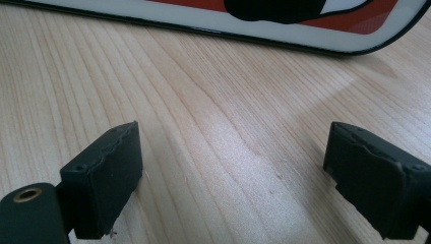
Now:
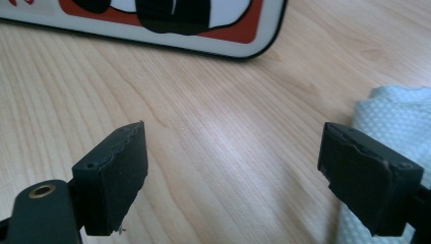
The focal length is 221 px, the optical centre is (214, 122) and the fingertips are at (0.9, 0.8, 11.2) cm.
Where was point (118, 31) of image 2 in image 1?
[191, 17]
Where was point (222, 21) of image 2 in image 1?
[340, 6]
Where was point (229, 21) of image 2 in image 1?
[350, 6]
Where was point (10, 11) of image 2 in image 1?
out of view
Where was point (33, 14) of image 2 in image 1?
out of view
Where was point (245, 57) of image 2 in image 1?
[355, 53]
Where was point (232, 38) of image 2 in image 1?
[347, 27]
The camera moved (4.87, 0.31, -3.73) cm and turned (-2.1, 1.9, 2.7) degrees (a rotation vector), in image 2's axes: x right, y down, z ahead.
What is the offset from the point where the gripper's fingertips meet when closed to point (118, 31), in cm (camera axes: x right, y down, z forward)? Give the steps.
In image 1: (191, 17)
Lens distortion: small
Corrected for the turn = (191, 17) rotated by (2.1, -1.9, -2.7) degrees = (178, 8)
Parallax in x = 178 - 118 = 60 px
Pixels from centre = 178 - 214 = -36 px
Depth = (focal length * move right - pixels from centre * move ahead) / parallax = (221 * 4.87 - (-36) * (-3.73)) / 60 = (1076.27 - 134.28) / 60 = 941.99 / 60 = 15.7 cm
Right of the camera = (x - centre x) * depth / focal length = (118 - 214) * 15.7 / 221 = -6.8 cm
Down from the camera = (y - centre y) * depth / focal length = (31 - 122) * 15.7 / 221 = -6.5 cm
From the fingertips = (right, down, depth) - fingertips = (-6.8, -6.5, 15.7) - (0.9, 0.8, 11.2) = (-7.7, -7.3, 4.5) cm
Is that point where the fingertips would close? no
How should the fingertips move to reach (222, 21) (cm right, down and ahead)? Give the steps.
In image 1: (340, 6)
Lens distortion: small
Corrected for the turn = (340, 6) rotated by (2.1, -1.9, -2.7) degrees = (327, -8)
Parallax in x = 327 - 222 = 105 px
Pixels from centre = 327 - 214 = 113 px
Depth = (focal length * move right - pixels from centre * move ahead) / parallax = (221 * 4.87 - 113 * (-3.73)) / 105 = (1076.27 - (-421.49)) / 105 = 1497.76 / 105 = 14.3 cm
Right of the camera = (x - centre x) * depth / focal length = (222 - 214) * 14.3 / 221 = 0.5 cm
Down from the camera = (y - centre y) * depth / focal length = (21 - 122) * 14.3 / 221 = -6.5 cm
From the fingertips = (right, down, depth) - fingertips = (0.5, -6.5, 14.3) - (0.9, 0.8, 11.2) = (-0.4, -7.3, 3.1) cm
Is that point where the fingertips would close? no
